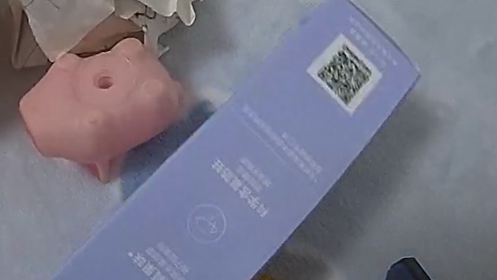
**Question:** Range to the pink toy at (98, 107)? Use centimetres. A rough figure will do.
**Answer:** about 14 cm

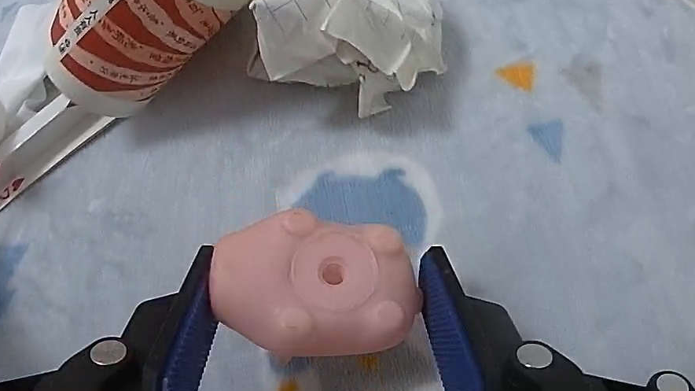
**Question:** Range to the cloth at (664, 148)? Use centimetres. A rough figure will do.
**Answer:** about 14 cm

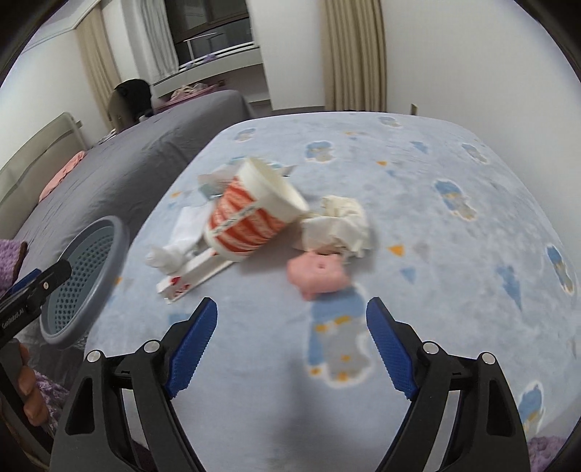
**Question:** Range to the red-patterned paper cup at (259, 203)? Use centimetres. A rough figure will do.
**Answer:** about 17 cm

